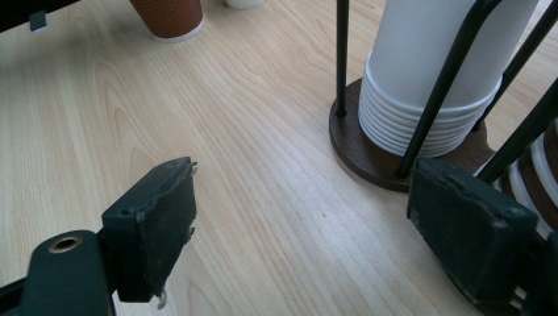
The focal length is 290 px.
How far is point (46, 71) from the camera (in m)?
0.321
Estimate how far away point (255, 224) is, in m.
0.192
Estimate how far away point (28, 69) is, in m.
0.330
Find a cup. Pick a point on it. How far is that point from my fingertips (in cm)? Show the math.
Where the fingertips would meet: pixel (300, 179), depth ≈ 11.2 cm
Cup: pixel (171, 16), depth ≈ 29.9 cm
Forward = object depth − fingertip depth = 29.9 − 11.2 = 18.7 cm
Right of the fingertips ≈ -12.0 cm
Down from the fingertips ≈ -15.8 cm
Distance = √(forward² + right² + down²) = √(18.7² + (-12.0)² + (-15.8)²) = 27.3 cm
